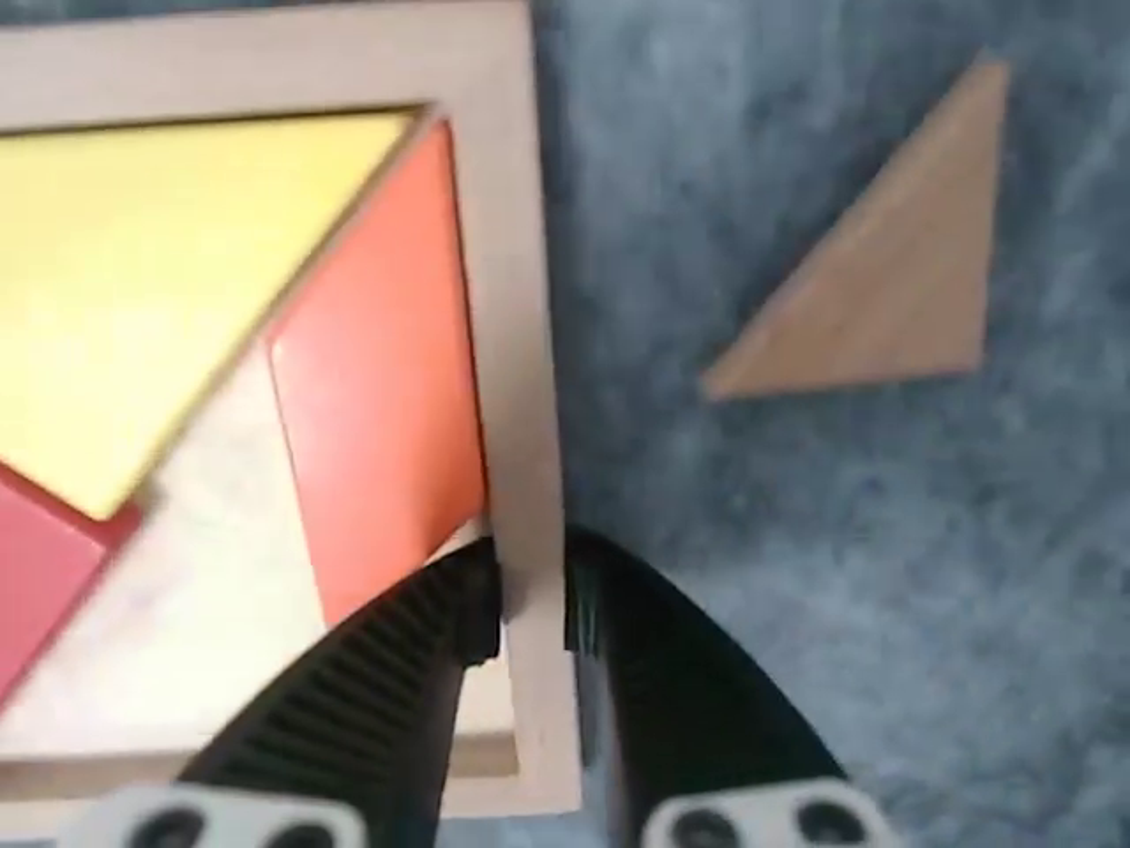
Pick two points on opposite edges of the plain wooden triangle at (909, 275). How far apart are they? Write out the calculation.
Physical size ≈ 2.2 cm
Endpoints: (841, 217), (984, 340)
Size in the image = √((984 - 841)² + (340 - 217)²) = 189 px
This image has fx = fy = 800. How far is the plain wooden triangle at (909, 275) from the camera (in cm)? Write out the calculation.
Depth = focal length · physical size / size in the image = 800 · 2.2 / 189 = 9.3 cm
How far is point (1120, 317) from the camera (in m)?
0.101
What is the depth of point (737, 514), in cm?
11.5
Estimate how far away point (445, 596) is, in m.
0.104
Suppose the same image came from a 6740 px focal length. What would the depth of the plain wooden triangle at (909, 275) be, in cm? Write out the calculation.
Depth = focal length · physical size / size in the image = 6740 · 2.2 / 189 = 78.5 cm
